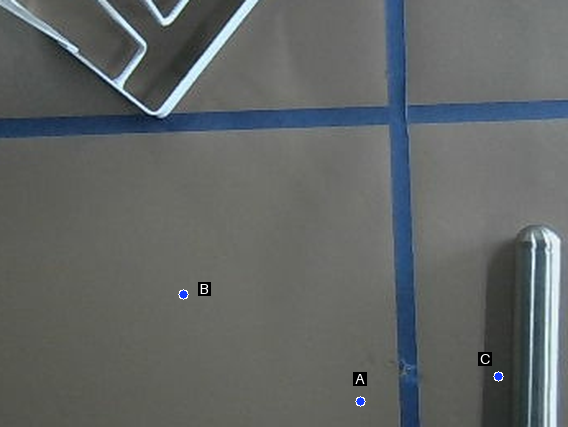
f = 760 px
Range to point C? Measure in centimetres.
It's roughly 38.9 cm from the lens.
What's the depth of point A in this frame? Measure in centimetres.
39.4 cm.
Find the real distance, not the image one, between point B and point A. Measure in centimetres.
Close to 10.7 cm.
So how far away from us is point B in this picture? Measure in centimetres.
About 40.0 cm from the camera.
